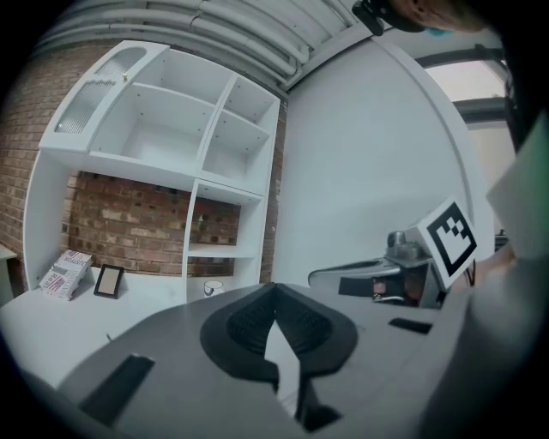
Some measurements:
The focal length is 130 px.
Depth reading at the point at (258, 300), in cm? Roughly is fine.
Answer:
8 centimeters
Distance of the point at (293, 111) relative to the point at (224, 225), in cm? Roughly is fine.
Answer:
124 centimeters
Range to the point at (340, 199), in cm? Roughly is fine.
Answer:
65 centimeters
How far is it from the point at (258, 300) over to the point at (376, 121), in cm? Roughly is fine.
Answer:
95 centimeters
The point at (286, 133): how much farther than the point at (376, 121), in cm? Roughly is fine.
Answer:
57 centimeters
